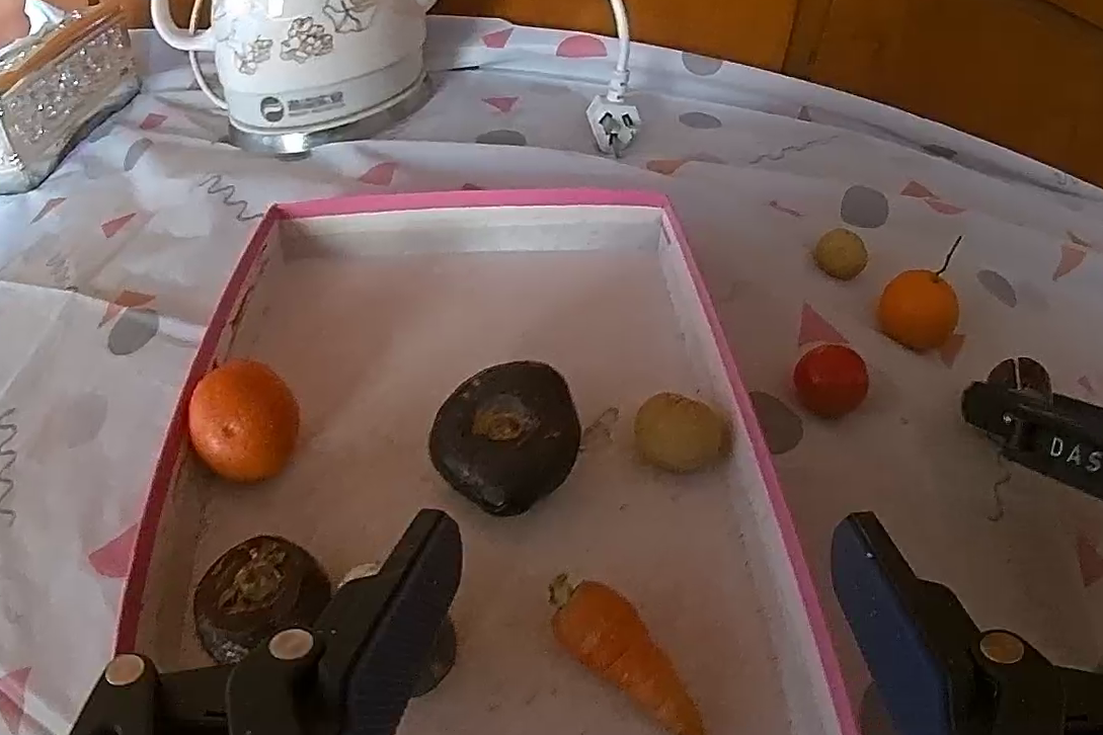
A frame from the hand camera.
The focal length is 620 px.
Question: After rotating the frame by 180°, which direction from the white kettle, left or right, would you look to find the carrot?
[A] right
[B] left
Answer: B

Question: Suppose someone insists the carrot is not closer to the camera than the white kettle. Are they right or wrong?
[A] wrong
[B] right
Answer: A

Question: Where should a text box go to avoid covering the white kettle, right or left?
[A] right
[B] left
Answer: A

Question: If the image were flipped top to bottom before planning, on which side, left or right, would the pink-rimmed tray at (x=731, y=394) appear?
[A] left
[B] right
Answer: B

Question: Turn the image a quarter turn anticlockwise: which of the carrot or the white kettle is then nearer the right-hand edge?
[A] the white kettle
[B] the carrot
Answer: B

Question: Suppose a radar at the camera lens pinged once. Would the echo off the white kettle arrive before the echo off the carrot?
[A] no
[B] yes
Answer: A

